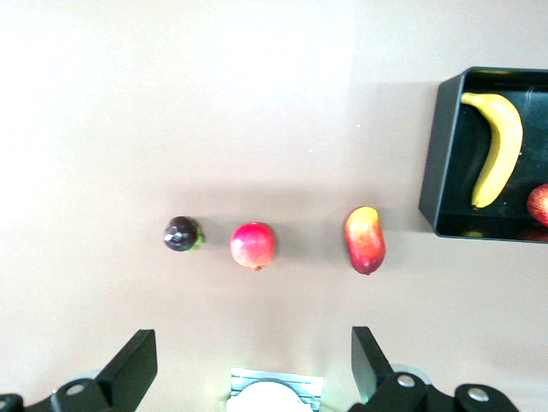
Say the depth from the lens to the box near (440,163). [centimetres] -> 50.0 centimetres.
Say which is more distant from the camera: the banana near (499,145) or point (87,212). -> Point (87,212).
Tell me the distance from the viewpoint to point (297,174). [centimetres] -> 58.6 centimetres.
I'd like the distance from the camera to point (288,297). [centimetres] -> 65.9 centimetres.
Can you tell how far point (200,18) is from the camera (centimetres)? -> 52.2 centimetres.
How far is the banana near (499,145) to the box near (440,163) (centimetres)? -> 11.8 centimetres.
